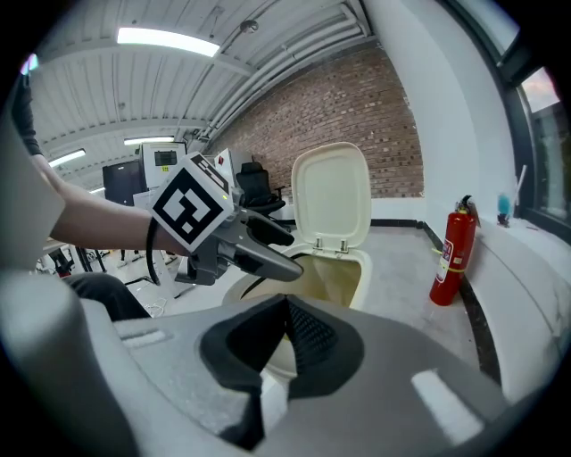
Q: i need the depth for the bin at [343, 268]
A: The bin at [343, 268] sits about 29.3 centimeters away.
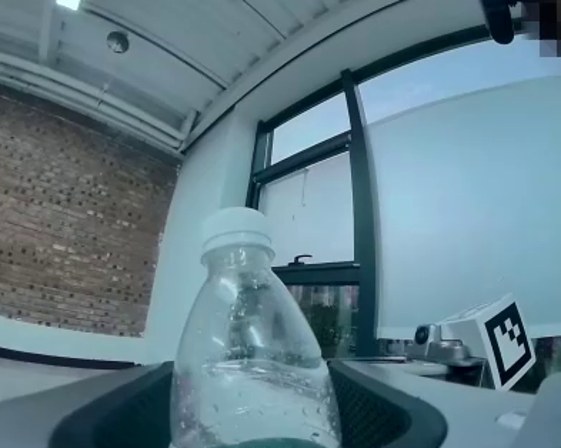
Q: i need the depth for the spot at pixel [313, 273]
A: The spot at pixel [313, 273] sits about 119.0 centimeters away.
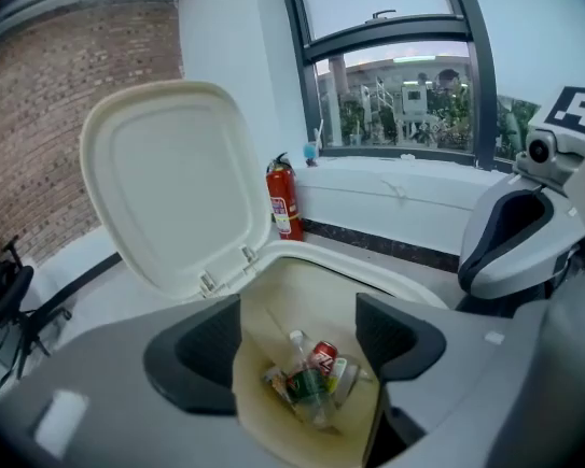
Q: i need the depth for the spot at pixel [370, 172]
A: The spot at pixel [370, 172] sits about 57.9 centimeters away.
